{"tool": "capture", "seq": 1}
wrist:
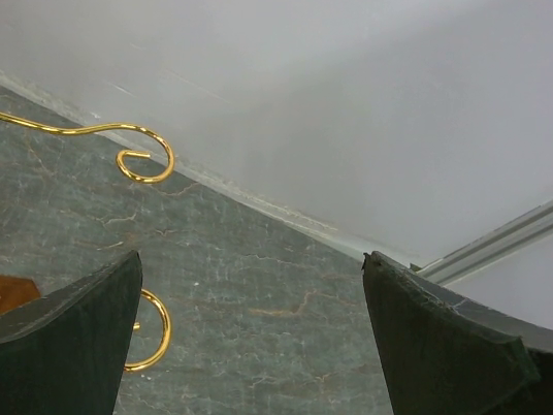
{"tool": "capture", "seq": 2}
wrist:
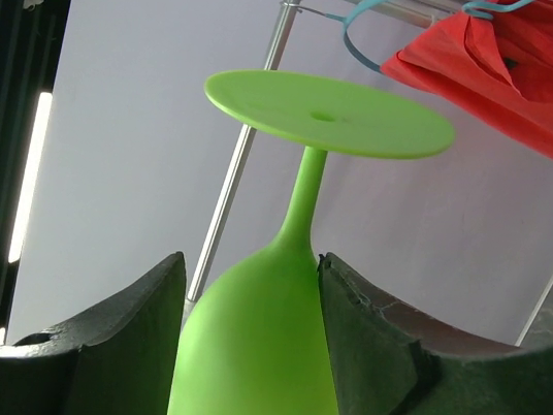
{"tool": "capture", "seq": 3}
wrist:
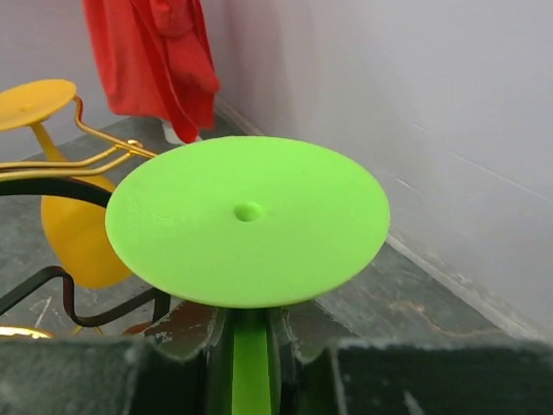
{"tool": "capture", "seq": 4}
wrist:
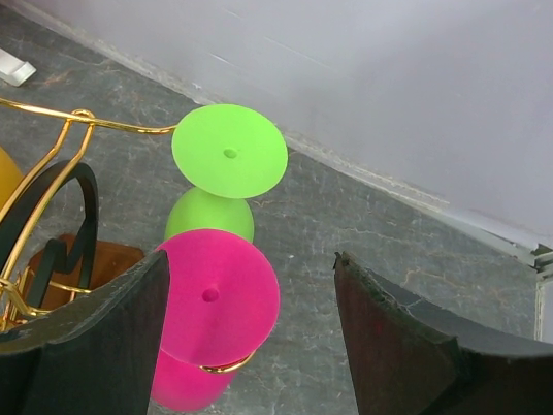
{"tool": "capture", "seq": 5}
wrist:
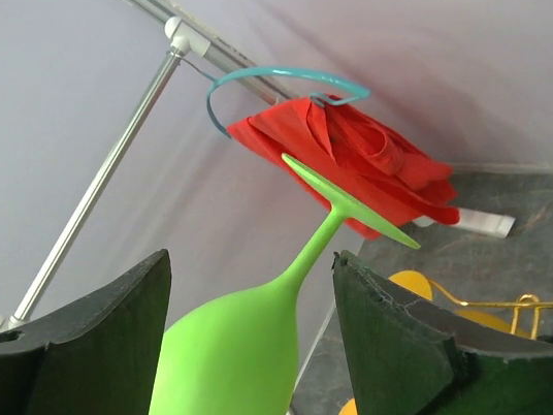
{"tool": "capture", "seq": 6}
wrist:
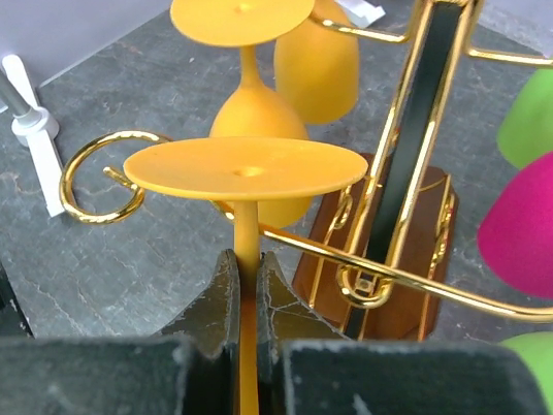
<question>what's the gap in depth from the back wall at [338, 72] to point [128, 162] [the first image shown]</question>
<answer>113 millimetres.</answer>
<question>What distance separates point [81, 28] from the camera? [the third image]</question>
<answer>708 millimetres.</answer>
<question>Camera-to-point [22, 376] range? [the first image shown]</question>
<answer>70 millimetres.</answer>
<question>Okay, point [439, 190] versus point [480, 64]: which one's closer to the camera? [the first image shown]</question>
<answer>Point [480, 64].</answer>
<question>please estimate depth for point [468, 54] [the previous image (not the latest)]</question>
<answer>484 millimetres.</answer>
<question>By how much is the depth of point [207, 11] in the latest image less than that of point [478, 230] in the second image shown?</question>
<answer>526 millimetres.</answer>
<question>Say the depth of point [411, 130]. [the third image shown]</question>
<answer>395 millimetres.</answer>
